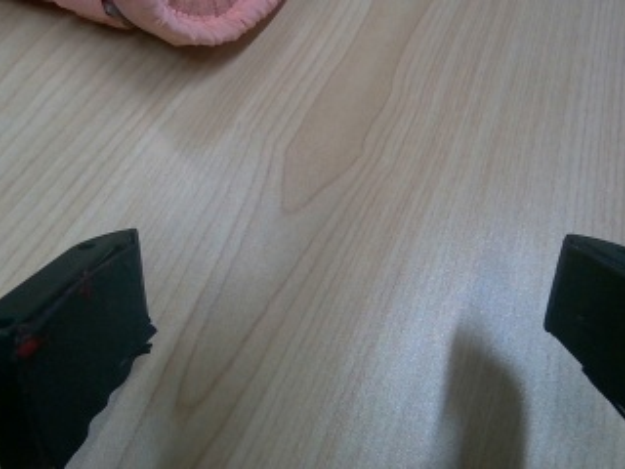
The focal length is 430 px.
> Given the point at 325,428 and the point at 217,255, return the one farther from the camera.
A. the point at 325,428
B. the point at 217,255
B
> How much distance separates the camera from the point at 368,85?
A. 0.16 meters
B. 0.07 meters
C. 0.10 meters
A
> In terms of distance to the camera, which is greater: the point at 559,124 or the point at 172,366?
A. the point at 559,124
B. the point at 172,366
A
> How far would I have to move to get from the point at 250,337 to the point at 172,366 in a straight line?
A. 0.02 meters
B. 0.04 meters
A
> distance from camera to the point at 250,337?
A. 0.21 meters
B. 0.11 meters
B
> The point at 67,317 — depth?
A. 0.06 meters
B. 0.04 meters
A
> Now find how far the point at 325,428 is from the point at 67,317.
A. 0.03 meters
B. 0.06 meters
B
